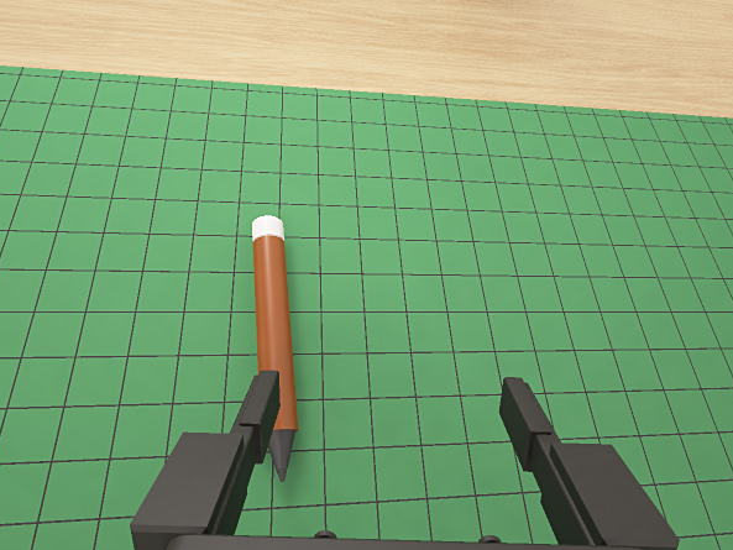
Estimate depth: the marker located at column 275, row 331. [centimetres] No need to be exact. Don't use digits. Answer: twenty-one centimetres
Estimate depth: the surface at column 629, row 448. [centimetres] No need to be exact. Don't use digits. Answer: twenty-three centimetres
Estimate depth: the surface at column 211, row 8. [centimetres] No need to be exact. Don't use digits. Answer: one hundred thirty-nine centimetres
Estimate depth: the surface at column 529, row 518. [centimetres] No need to be exact. Don't use digits. Answer: twenty-one centimetres
Estimate depth: the surface at column 370, row 438. [centimetres] No need to be exact. Don't use digits. Answer: twenty-one centimetres
Estimate depth: the surface at column 455, row 32. [centimetres] No need to be exact. Don't use digits. Answer: one hundred fifty centimetres
What's the depth to the surface at column 389, row 98, in centimetres? No need to be exact. Don't use digits. Answer: thirty-two centimetres
What distance is the surface at column 277, row 11 from the camera at, in centimetres? No need to be exact. Don't use digits. Answer: one hundred forty-three centimetres
